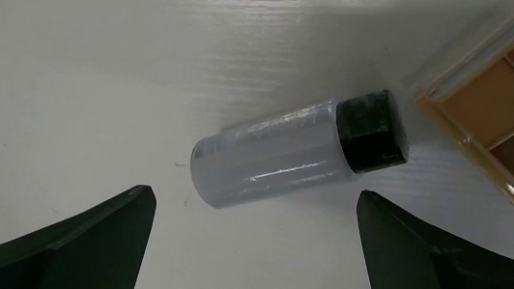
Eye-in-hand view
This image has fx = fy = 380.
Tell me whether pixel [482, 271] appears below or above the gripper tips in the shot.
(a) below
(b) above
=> a
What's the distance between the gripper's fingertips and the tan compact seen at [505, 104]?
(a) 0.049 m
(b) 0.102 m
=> b
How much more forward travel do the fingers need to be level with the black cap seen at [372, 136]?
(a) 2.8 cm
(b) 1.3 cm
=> b
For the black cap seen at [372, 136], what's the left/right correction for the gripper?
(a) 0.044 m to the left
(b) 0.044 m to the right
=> b
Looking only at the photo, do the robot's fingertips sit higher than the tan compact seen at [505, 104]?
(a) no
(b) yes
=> a
